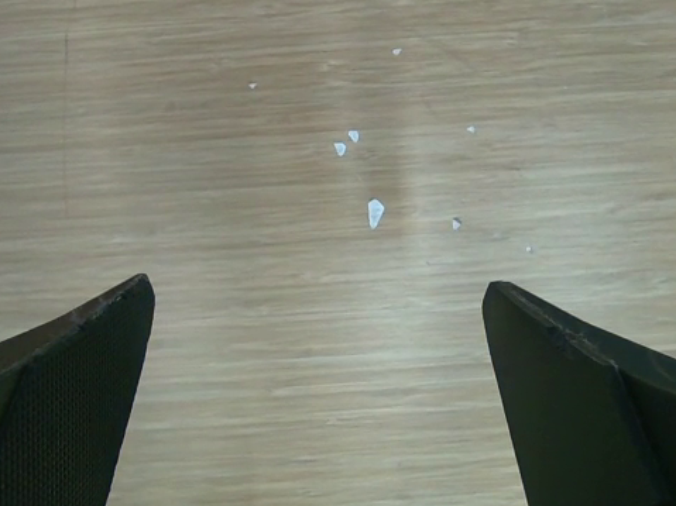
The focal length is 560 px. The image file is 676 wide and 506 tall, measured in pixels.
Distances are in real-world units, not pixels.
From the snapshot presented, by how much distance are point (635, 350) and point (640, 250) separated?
0.258m

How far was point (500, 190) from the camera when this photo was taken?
31.4cm

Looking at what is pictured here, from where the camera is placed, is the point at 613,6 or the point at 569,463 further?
the point at 613,6

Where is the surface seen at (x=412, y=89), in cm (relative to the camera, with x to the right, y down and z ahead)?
(4.1, -9.1, 30.3)

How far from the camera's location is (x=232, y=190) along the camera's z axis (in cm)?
31.3

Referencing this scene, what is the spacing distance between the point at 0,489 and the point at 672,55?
35.3cm

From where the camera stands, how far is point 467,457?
13.55 inches

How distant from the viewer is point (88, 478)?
0.109 meters

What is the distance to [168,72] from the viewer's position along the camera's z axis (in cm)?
30.0

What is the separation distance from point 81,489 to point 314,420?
24.1cm

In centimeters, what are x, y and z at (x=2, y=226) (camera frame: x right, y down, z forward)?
(-19.3, -1.5, 31.5)

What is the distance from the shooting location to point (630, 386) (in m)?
0.081

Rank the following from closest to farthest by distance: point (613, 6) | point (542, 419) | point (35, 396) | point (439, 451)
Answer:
point (35, 396), point (542, 419), point (613, 6), point (439, 451)

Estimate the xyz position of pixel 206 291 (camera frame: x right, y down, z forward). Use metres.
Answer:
(-0.076, 0.022, 0.323)

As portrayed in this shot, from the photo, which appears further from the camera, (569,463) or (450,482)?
(450,482)

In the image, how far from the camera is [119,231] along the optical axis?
0.316 metres

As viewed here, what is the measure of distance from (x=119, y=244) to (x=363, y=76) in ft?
0.553

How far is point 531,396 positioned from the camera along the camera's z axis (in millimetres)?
118

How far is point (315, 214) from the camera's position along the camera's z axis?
316mm

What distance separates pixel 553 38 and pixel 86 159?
26.9 centimetres

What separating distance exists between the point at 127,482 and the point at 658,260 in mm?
345

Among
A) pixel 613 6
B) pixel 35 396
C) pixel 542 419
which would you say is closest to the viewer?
pixel 35 396

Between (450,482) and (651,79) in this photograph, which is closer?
(651,79)
